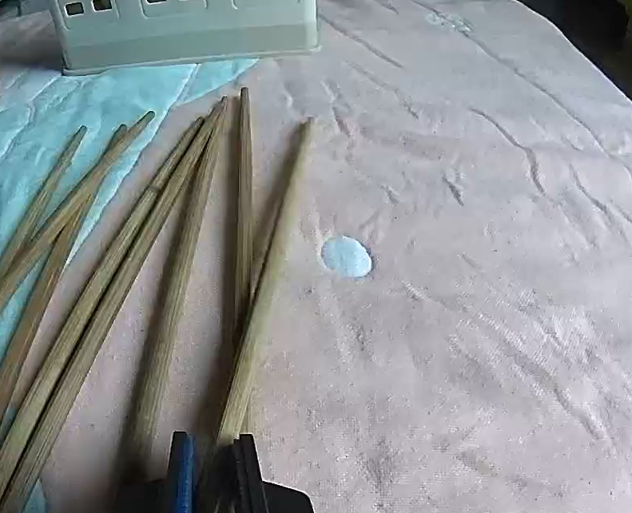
Input: Which one is less deep in the scene, the spot at (24,26) or the spot at (60,294)? Reply in plain English.
Output: Of the spot at (24,26) and the spot at (60,294), the one in front from the camera's view is the spot at (60,294).
Input: Which one is less deep in the scene, the spot at (469,8) or the spot at (431,470)? Reply in plain English.
Output: Of the spot at (469,8) and the spot at (431,470), the one in front from the camera's view is the spot at (431,470).
Input: Which one is less deep in the scene, the spot at (172,229) or the spot at (555,70)? Reply in plain English.
Output: Of the spot at (172,229) and the spot at (555,70), the one in front from the camera's view is the spot at (172,229).
Input: i need the depth for the spot at (500,33)
Reply in plain English.
Output: The image puts the spot at (500,33) at a depth of 41.2 cm.
Input: Now find how far the spot at (555,70) is from the spot at (469,8). Reply in plain English.
Output: The real-world distance between the spot at (469,8) and the spot at (555,70) is approximately 15.9 cm.
